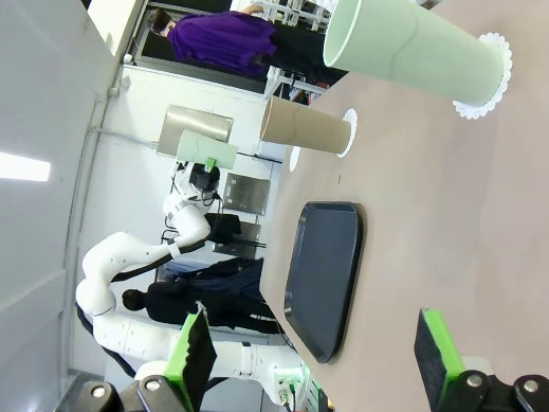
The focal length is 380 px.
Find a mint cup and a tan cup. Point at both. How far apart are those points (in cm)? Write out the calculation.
Mint cup: pixel (382, 36), depth: about 27.8 cm
Tan cup: pixel (290, 123), depth: about 65.1 cm
Gap in the image plane: about 9.0 cm
Depth gap = 65.1 - 27.8 = 37.3 cm
Total distance = sqrt(gap in the image plane^2 + depth gap^2) = sqrt(9.0^2 + 37.3^2) = 38.4 cm
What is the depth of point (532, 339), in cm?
23.8
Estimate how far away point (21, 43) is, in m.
2.03
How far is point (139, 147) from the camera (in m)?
4.24
